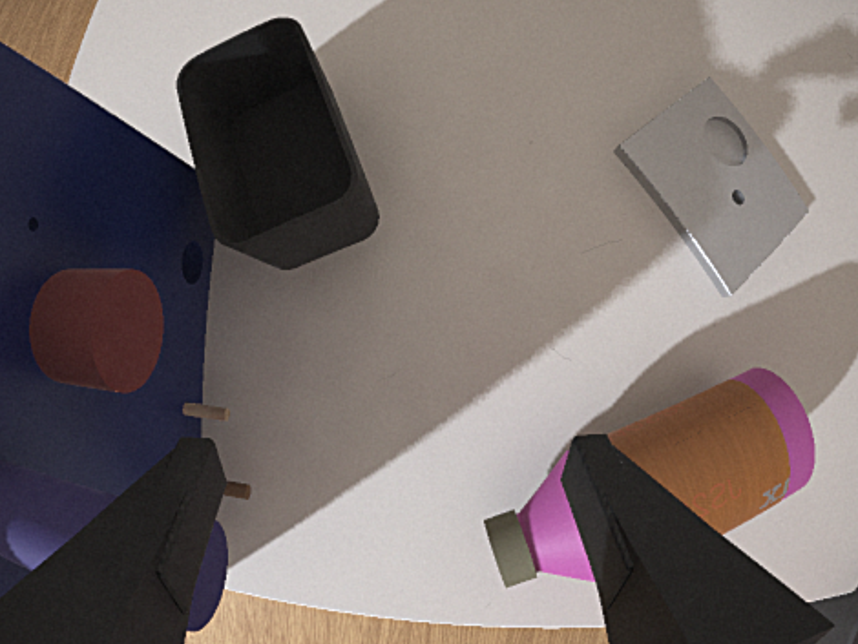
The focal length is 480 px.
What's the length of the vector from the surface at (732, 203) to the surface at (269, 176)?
approx. 225 mm

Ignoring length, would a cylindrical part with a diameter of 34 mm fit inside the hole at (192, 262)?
no

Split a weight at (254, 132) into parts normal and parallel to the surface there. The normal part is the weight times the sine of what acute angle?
approx. 90°

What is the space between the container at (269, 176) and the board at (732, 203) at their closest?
approx. 116 mm

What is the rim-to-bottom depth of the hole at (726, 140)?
approx. 4 mm

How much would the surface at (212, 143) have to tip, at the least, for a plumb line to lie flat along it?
approx. 0°

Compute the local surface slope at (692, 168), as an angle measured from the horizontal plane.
approx. 0°

